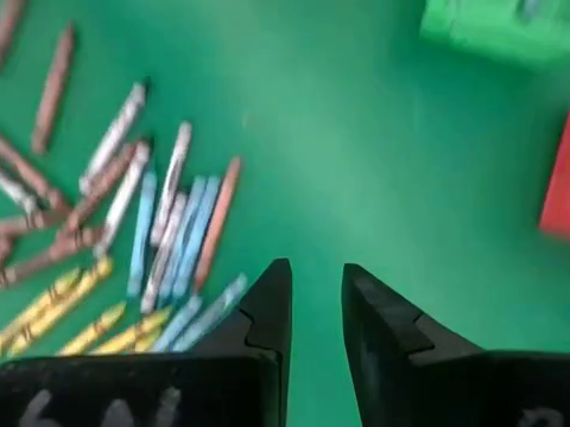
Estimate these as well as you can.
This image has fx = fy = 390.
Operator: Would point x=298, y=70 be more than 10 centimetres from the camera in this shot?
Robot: yep
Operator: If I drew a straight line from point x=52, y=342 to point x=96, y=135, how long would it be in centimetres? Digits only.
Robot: 14.4
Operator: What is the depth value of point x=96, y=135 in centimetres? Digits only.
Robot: 26.6
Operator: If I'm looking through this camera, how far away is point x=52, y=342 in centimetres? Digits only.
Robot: 25.5
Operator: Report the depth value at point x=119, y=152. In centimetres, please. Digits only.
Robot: 26.4
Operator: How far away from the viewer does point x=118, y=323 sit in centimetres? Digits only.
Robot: 25.6
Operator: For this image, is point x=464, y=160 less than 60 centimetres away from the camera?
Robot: yep
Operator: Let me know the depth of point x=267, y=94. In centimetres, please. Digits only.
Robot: 26.8
